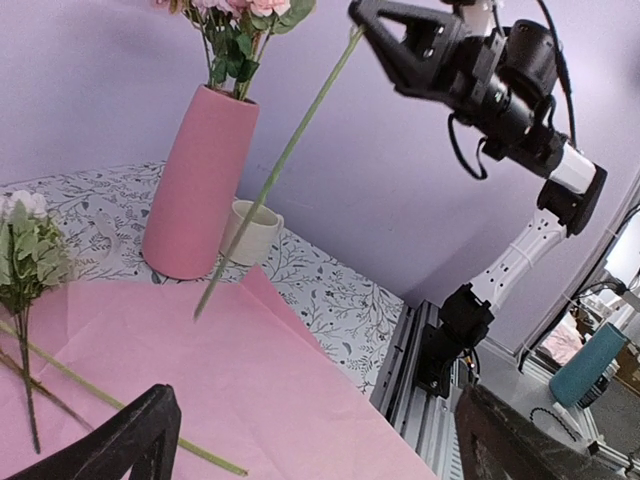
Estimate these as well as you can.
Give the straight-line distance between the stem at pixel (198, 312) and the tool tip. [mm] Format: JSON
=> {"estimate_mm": 383}
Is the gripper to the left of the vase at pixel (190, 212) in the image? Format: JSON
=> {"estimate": false}
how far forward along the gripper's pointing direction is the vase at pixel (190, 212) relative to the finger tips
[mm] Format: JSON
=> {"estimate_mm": 338}
